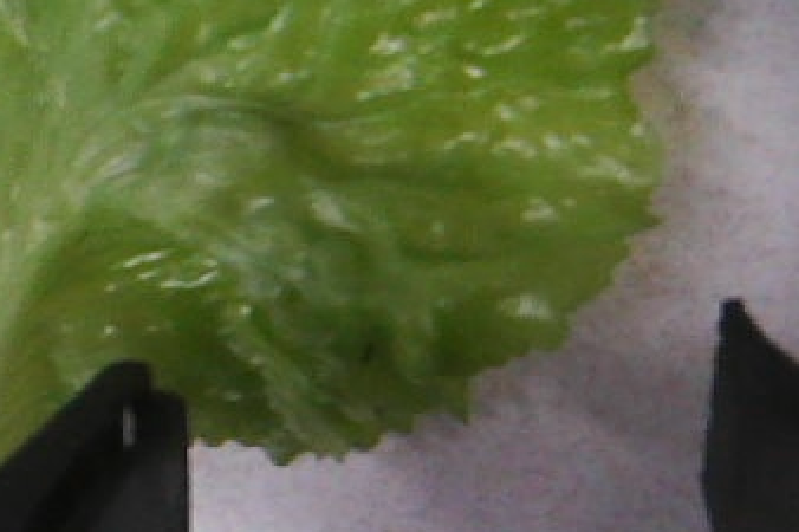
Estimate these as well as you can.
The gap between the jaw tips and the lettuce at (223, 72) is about 55 millimetres.
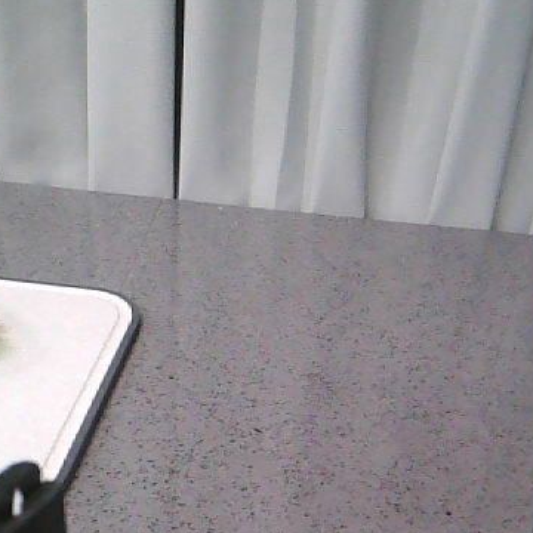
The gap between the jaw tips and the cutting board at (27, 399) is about 382 millimetres.
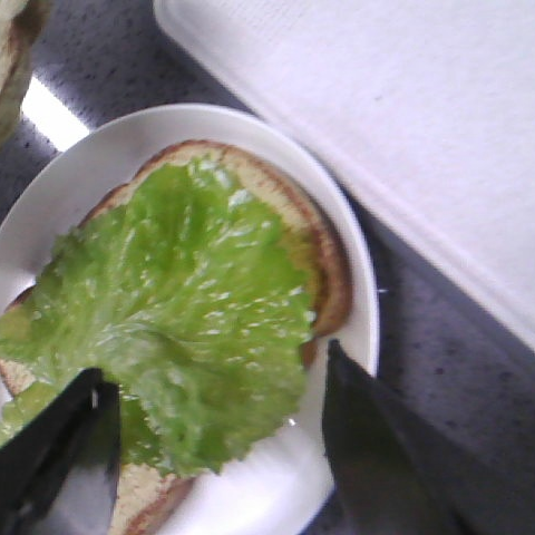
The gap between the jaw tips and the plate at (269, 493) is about 92 millimetres.
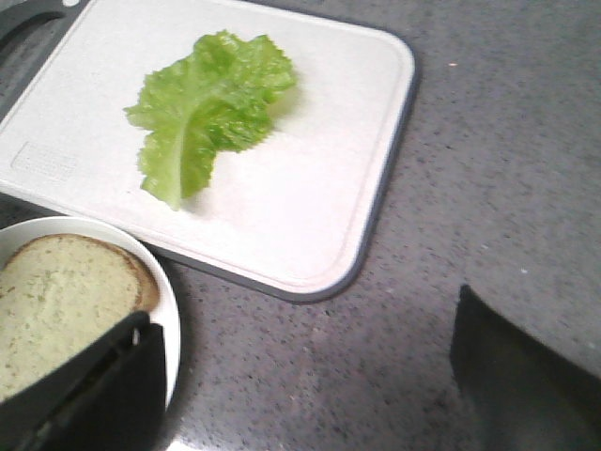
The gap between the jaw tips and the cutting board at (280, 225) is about 208 millimetres.
